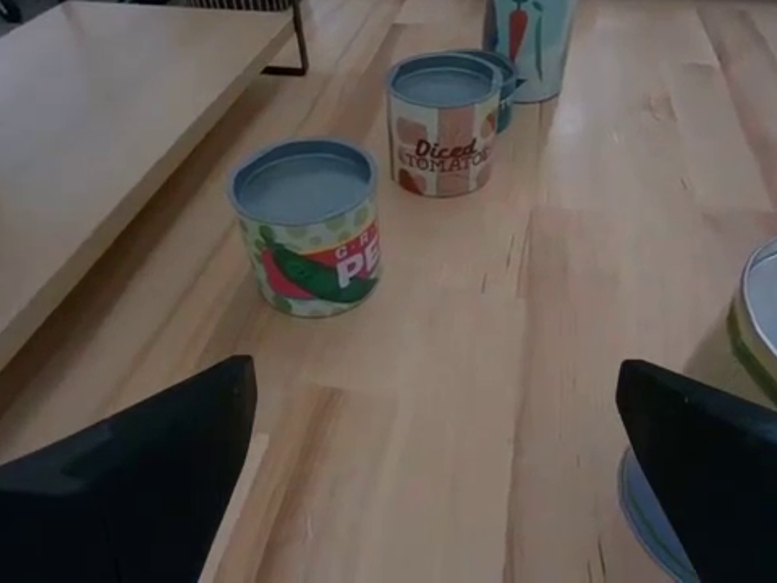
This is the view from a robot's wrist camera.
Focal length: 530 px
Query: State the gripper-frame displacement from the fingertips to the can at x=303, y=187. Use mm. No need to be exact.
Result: left: 55 millimeters, up: 21 millimeters and forward: 142 millimeters
